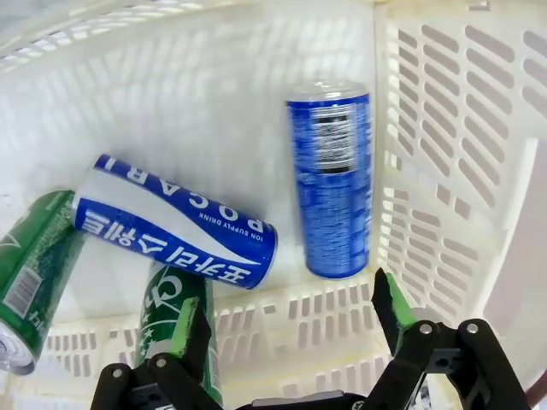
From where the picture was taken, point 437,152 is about 16.4cm away.
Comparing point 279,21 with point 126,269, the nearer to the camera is point 279,21.
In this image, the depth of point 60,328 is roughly 24.9cm.
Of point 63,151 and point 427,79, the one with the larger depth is point 63,151.
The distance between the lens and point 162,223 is 17.3cm.
